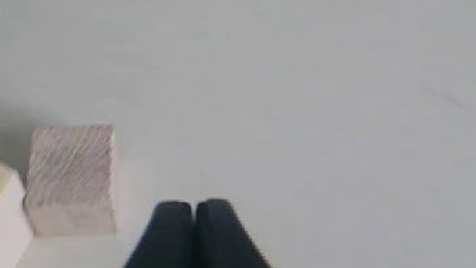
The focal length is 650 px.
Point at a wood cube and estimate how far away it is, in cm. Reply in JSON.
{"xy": [72, 159], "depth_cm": 39.1}
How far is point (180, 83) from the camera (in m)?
0.481
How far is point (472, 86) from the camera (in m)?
0.480
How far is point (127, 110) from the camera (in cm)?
46.9
